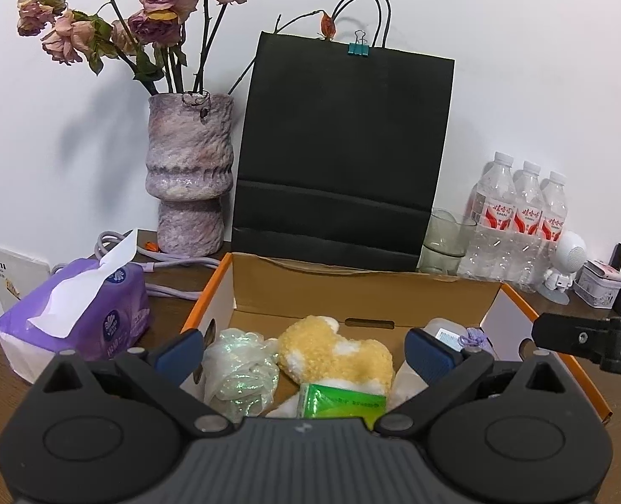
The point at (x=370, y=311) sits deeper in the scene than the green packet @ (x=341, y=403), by 7 inches.
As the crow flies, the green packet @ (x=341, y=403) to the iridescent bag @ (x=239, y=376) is 3 inches.
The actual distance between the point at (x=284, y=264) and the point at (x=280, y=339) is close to 4 inches.
